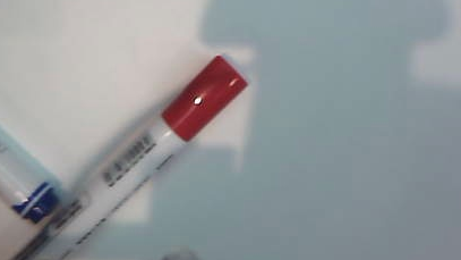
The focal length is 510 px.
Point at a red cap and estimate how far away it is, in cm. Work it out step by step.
Position in the image: (219, 83)
Edge pixels: (173, 129), (234, 68)
Apparent size = √((234 − 173)² + (129 − 68)²) = 86 px
Real size ≈ 3.1 cm
Depth = focal length × real size / apparent size = 510 × 3.1 / 86 = 18.4 cm
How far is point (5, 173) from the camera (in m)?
0.19
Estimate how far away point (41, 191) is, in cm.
19.6
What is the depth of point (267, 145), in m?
0.20
